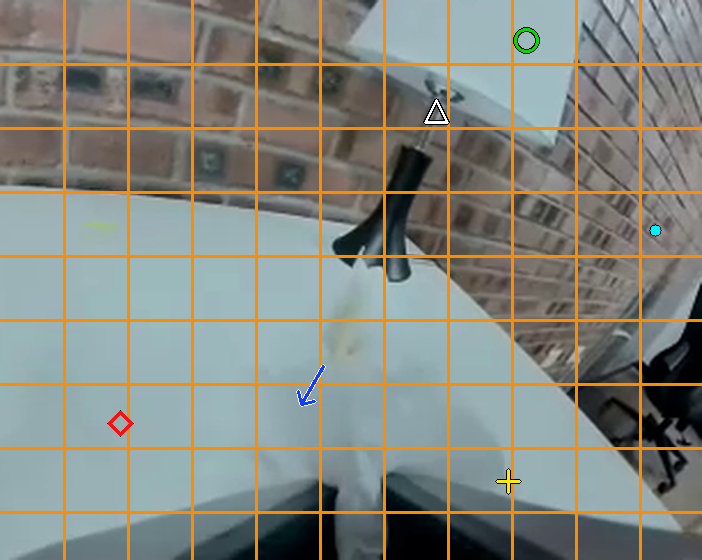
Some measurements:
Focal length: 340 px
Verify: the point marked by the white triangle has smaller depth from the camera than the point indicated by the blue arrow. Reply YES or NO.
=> NO
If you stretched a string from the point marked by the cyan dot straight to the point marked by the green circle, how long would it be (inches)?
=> 50.1
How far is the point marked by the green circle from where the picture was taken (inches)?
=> 8.7
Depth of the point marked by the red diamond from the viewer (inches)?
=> 5.6
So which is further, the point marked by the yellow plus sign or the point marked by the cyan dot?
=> point marked by the cyan dot
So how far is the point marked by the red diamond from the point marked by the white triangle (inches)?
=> 14.2
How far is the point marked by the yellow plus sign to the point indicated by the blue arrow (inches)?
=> 5.4
